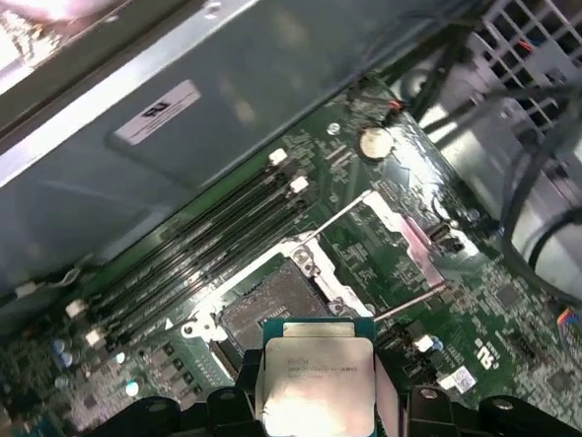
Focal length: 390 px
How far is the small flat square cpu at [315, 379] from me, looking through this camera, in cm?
15.3 centimeters
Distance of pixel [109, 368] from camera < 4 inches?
no
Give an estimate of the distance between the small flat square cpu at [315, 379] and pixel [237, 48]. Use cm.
12.5 centimeters
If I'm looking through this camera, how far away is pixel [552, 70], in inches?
8.2 inches
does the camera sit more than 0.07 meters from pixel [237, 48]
yes
